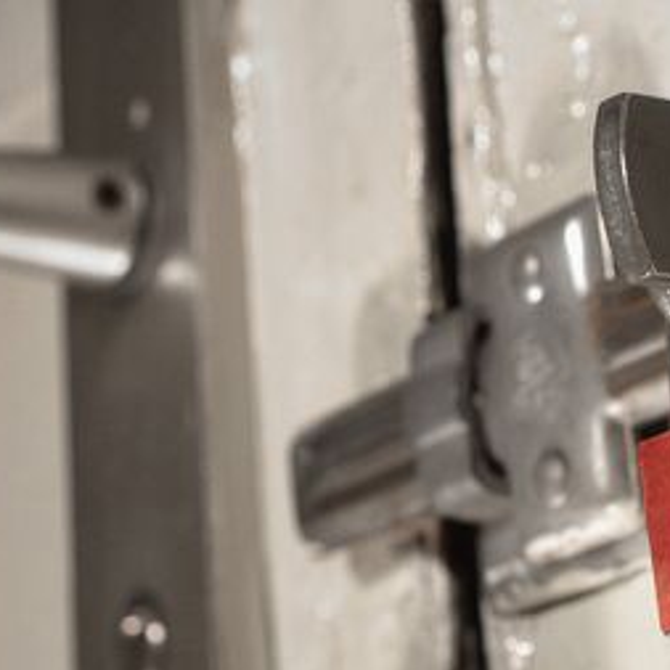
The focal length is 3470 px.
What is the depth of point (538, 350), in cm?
70.1
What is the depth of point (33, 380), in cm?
91.1
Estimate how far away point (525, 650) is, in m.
0.728
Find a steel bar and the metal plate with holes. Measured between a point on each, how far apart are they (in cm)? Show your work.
Steel bar: pixel (382, 451), depth ~ 74.2 cm
Metal plate with holes: pixel (554, 414), depth ~ 69.6 cm
Gap across the image ~ 3.7 cm
Depth gap = 74.2 - 69.6 = 4.6 cm
Straight-line distance = sqrt(gap across the image**2 + depth gap**2) = sqrt(3.7**2 + 4.6**2) = 5.9 cm
